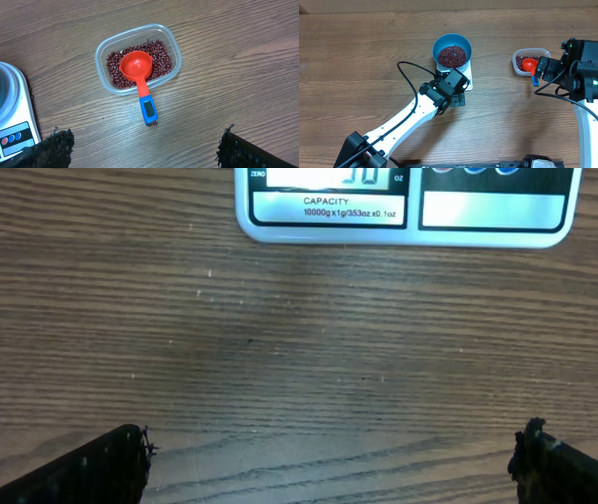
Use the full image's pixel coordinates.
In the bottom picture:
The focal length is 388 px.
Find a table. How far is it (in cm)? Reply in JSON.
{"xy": [311, 335], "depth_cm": 18.9}
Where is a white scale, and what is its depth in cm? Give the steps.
Pixel: (498, 210)
Endpoints: (235, 172), (581, 172)
Span in pixels = 581 - 235 = 346 px
Actual span ~ 15.1 cm
Depth = focal length * actual span / span in pixels = 388 * 15.1 / 346 = 16.9 cm
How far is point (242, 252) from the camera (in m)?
0.181
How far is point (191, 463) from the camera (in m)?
0.193
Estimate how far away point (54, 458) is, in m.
0.187
